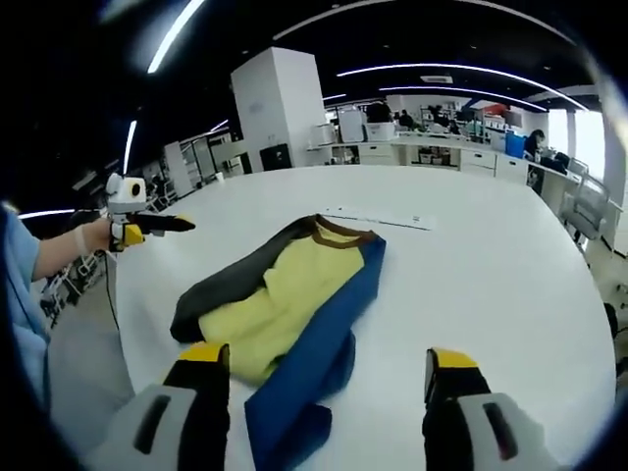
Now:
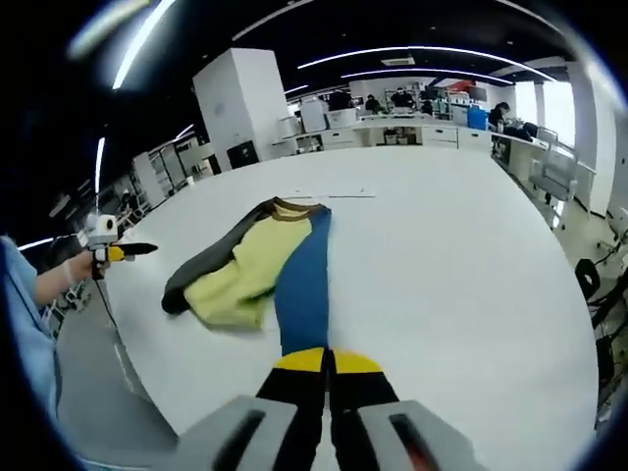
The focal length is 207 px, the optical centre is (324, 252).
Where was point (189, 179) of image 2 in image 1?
[219, 174]
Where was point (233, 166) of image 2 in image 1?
[265, 167]
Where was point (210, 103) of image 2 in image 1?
[247, 101]
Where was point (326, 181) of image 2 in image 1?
[372, 200]
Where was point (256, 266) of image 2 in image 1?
[293, 301]
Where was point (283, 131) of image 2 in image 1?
[319, 138]
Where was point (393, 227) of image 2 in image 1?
[456, 273]
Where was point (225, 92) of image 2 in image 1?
[263, 92]
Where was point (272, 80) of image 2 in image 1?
[311, 85]
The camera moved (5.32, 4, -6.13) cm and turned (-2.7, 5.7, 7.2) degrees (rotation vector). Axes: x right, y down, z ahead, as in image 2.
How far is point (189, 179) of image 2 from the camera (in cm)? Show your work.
Match in image 1: (219, 174)
Lens distortion: too large to triangulate
Depth ≈ 146.8 cm
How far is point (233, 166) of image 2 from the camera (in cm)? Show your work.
Match in image 1: (265, 167)
Lens distortion: too large to triangulate
Depth ≈ 251.3 cm
